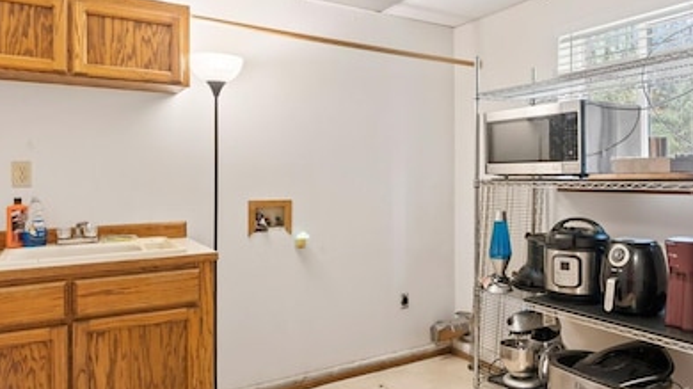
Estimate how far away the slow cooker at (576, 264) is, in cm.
249.8
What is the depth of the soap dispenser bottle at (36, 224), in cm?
242.6
